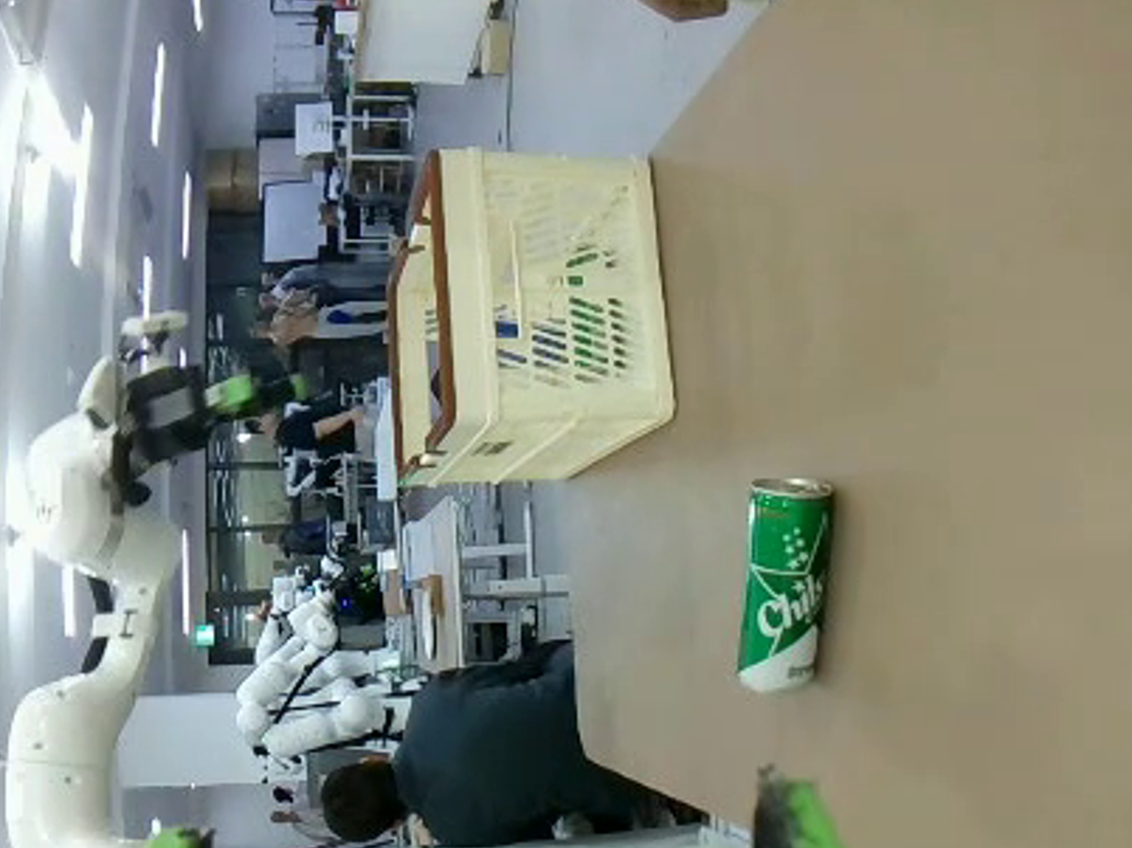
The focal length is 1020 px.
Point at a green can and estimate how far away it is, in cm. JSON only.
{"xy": [789, 511], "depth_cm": 60.9}
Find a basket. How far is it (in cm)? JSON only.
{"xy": [527, 319], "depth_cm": 85.0}
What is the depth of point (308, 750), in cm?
315.1
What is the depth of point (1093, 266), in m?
0.380
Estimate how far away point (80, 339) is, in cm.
440.2
